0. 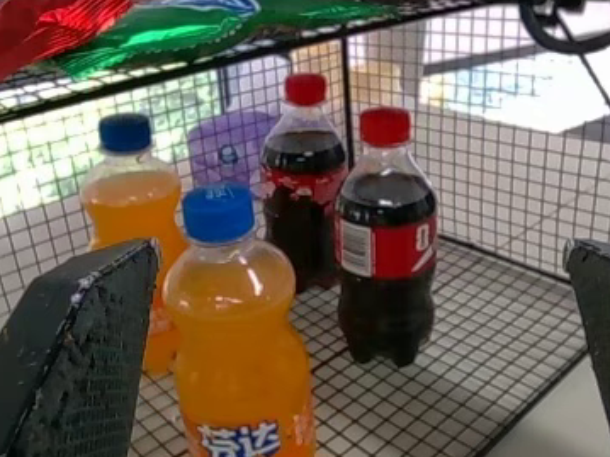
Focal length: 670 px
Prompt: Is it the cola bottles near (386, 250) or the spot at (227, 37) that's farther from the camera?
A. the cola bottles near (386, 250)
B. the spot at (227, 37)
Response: A. the cola bottles near (386, 250)

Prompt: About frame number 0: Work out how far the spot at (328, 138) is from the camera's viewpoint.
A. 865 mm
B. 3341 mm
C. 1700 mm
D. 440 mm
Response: D. 440 mm

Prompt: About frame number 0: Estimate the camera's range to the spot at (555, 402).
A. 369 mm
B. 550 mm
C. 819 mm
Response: A. 369 mm

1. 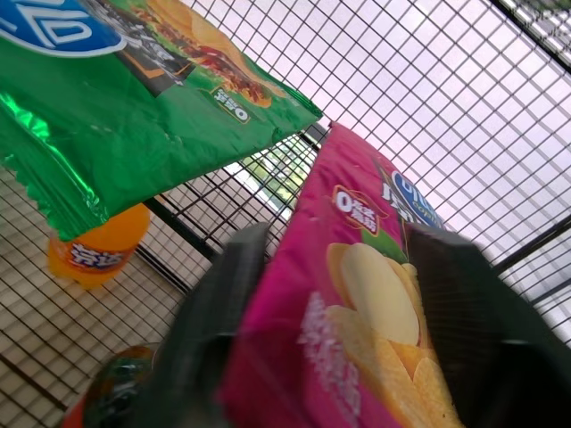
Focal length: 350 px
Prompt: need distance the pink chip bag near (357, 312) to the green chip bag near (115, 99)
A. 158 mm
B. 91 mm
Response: B. 91 mm

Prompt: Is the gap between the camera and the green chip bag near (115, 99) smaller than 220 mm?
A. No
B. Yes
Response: B. Yes

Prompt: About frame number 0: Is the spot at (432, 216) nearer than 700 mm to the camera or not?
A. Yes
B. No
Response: A. Yes

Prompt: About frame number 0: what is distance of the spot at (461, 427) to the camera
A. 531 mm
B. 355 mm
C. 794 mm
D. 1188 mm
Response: B. 355 mm

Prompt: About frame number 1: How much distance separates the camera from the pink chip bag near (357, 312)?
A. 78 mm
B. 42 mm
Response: A. 78 mm

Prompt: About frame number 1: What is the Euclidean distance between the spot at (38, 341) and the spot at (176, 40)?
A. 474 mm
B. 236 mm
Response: B. 236 mm

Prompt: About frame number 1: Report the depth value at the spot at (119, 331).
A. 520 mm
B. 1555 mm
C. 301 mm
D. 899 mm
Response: C. 301 mm

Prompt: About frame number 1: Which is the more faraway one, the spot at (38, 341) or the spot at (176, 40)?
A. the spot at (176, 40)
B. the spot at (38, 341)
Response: B. the spot at (38, 341)

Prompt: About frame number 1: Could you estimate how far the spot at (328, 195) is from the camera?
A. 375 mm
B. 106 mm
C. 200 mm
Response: B. 106 mm

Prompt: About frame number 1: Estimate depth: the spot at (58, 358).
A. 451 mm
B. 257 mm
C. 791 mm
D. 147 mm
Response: B. 257 mm

